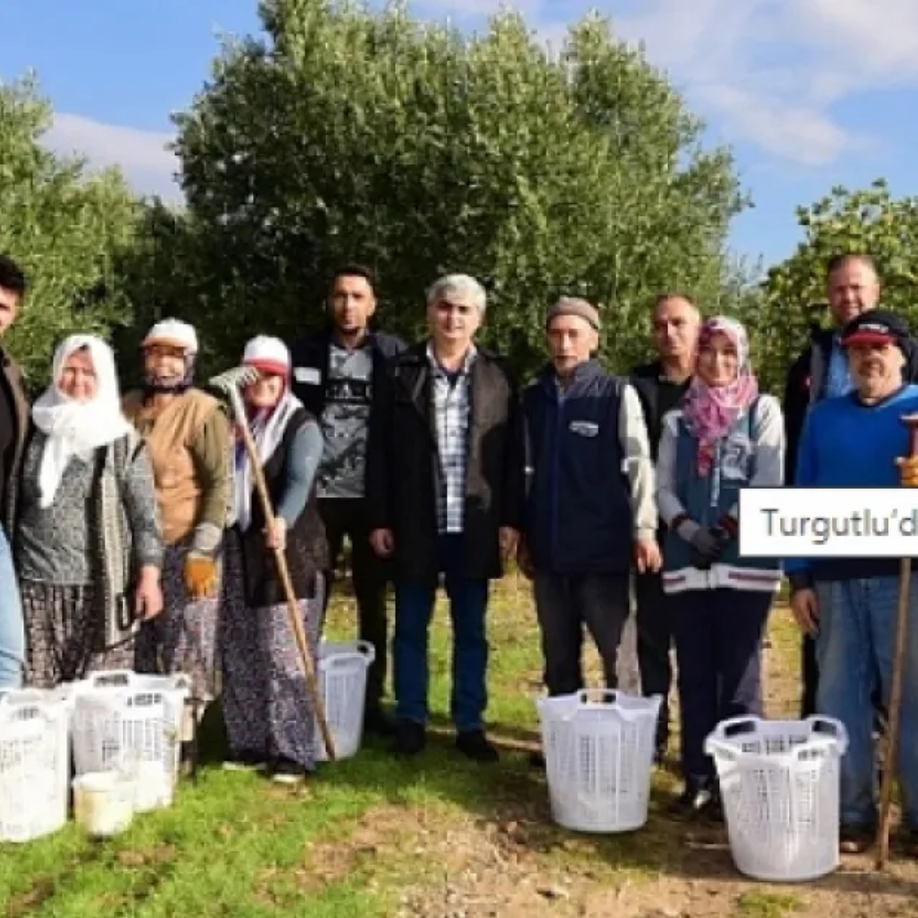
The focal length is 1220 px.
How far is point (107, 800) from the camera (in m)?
5.418
